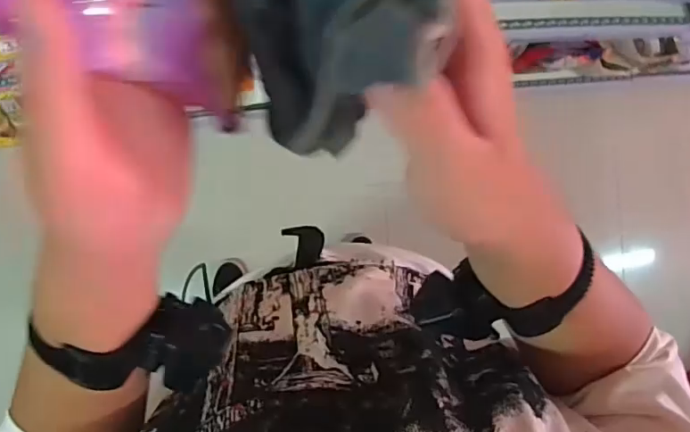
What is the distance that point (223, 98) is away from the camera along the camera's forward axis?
0.233 metres

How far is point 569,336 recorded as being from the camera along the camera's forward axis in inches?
12.81

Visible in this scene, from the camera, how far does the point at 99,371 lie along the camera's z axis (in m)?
0.260

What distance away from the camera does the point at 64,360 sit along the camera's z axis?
0.251 m

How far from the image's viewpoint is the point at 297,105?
224 mm

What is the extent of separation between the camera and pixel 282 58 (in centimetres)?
20.8
